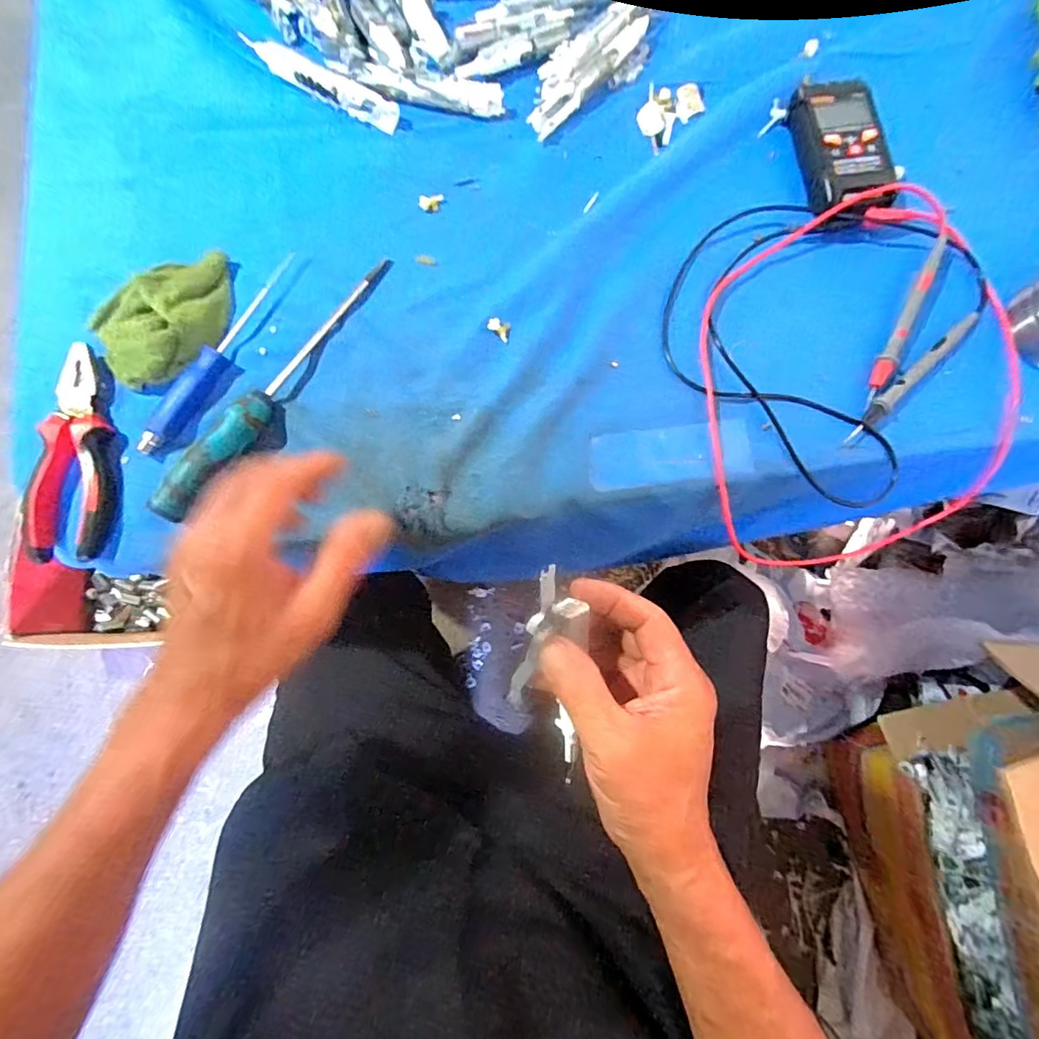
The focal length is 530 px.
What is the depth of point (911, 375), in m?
0.38
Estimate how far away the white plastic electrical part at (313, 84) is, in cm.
44.9
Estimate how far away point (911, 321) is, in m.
0.38
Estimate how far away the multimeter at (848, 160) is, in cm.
41.3
